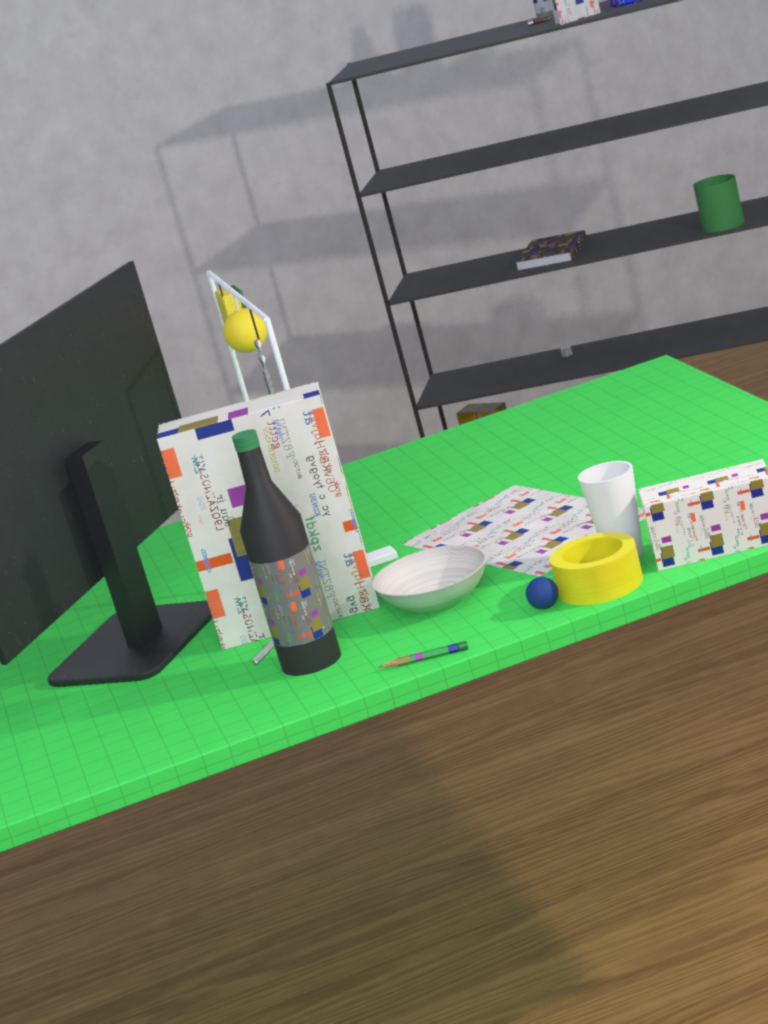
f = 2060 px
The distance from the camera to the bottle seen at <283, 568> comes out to 8.0 feet.
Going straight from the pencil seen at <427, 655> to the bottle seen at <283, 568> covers 0.7 feet.
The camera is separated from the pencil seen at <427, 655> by 8.0 feet.
